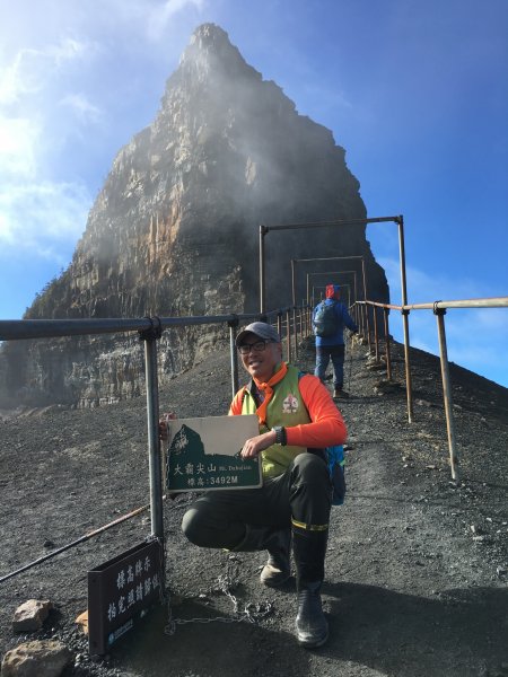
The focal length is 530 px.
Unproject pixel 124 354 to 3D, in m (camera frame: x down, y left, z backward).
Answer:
(1.57, 12.42, -51.34)

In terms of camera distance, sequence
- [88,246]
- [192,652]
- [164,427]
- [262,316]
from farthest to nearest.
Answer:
[88,246] → [262,316] → [164,427] → [192,652]

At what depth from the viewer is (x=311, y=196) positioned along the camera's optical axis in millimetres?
53750

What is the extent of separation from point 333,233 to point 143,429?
4685cm

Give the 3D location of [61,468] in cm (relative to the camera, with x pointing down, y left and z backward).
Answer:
(154, 228, -632)

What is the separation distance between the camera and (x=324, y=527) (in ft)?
7.29

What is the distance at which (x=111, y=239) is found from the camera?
58.2 metres

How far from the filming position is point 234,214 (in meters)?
48.0

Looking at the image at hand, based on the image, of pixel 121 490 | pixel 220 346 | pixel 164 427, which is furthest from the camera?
pixel 220 346

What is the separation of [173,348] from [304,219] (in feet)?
60.7

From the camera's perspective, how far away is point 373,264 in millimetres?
56875

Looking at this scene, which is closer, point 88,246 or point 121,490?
point 121,490

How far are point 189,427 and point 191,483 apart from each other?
26 centimetres

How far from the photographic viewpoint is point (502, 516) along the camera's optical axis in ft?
10.8

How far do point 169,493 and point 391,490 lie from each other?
1950 mm

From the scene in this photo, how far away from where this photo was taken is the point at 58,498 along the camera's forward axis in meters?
4.98

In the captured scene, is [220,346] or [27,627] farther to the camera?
[220,346]

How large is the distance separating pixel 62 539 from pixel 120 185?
200ft

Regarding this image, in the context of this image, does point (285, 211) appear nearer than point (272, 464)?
No

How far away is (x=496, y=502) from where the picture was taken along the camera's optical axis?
354 centimetres

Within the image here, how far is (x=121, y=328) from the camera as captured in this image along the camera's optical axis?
7.54 feet

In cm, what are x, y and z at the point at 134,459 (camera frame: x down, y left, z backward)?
(143, 140, -629)

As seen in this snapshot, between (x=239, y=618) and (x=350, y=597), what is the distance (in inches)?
20.3
